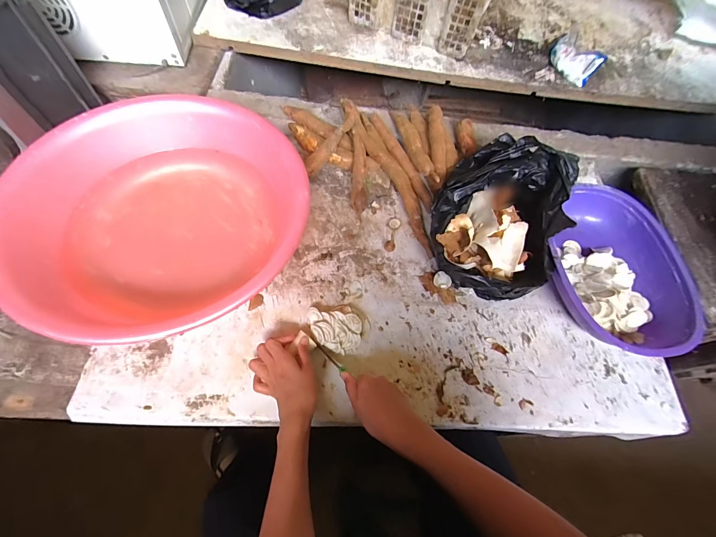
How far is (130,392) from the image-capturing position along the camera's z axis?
0.456 m

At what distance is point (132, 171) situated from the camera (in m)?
0.576

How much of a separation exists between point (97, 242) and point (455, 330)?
1.939 feet

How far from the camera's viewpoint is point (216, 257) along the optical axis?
1.794 ft

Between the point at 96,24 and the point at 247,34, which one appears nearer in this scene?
the point at 96,24

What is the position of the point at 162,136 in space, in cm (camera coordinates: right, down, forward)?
(-34.1, -23.0, 57.9)

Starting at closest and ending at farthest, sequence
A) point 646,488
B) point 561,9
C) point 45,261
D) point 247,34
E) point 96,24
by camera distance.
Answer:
point 45,261 < point 96,24 < point 247,34 < point 561,9 < point 646,488

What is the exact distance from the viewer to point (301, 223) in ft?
1.532

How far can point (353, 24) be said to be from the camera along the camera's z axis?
2.656 ft

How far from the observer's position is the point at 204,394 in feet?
1.515

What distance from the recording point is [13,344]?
1.533 ft

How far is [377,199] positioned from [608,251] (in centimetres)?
43.1

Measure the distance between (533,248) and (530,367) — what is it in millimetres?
198

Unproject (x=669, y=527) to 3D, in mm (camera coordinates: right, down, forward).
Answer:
(1253, 1041, 1328)

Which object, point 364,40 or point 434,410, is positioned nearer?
point 434,410

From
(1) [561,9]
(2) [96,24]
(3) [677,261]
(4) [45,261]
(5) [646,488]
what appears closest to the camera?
(4) [45,261]

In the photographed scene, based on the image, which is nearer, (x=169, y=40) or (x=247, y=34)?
(x=169, y=40)

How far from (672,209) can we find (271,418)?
82.4 centimetres

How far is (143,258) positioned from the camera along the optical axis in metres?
0.528

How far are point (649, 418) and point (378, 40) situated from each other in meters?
0.917

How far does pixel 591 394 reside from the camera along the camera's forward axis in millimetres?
504

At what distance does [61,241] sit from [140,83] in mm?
393

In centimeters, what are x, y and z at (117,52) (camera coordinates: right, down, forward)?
(-49.0, -44.0, 67.5)
